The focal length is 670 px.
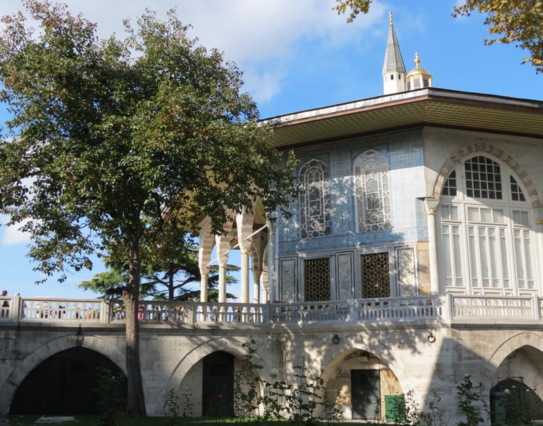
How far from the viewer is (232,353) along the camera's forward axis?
15414 millimetres

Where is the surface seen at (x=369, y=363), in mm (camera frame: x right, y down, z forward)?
(2255, 3467, 15391)

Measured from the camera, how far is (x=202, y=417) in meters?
13.9

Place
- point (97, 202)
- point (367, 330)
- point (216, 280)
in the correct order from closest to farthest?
point (97, 202) < point (367, 330) < point (216, 280)

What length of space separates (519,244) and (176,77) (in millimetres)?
9059

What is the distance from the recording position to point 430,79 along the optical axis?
31.9 meters

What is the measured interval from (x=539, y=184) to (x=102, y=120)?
34.5 ft

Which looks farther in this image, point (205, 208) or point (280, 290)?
point (280, 290)

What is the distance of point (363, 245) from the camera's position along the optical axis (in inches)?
631

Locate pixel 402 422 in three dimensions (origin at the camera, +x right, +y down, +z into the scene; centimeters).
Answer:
(245, 395, 1252)

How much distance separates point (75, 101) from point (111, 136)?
101 centimetres

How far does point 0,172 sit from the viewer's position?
12.6m

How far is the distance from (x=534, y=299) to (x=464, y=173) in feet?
11.1

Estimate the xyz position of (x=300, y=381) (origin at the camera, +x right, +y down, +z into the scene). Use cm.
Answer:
(65, 382, 1507)

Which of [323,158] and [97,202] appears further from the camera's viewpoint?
[323,158]

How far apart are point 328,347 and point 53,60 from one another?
832 centimetres

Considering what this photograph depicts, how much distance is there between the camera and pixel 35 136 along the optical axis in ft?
41.2

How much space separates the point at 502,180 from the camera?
641 inches

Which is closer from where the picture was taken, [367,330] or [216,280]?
[367,330]

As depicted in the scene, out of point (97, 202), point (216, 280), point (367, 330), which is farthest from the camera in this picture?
point (216, 280)

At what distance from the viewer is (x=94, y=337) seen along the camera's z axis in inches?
564

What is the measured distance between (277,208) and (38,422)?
7.88m

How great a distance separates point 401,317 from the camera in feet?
46.8
